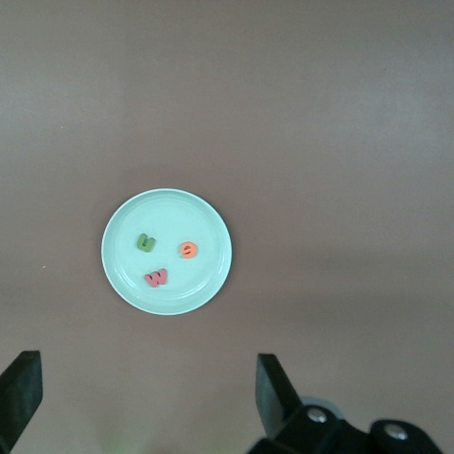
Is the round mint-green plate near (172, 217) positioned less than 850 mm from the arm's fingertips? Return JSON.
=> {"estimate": true}
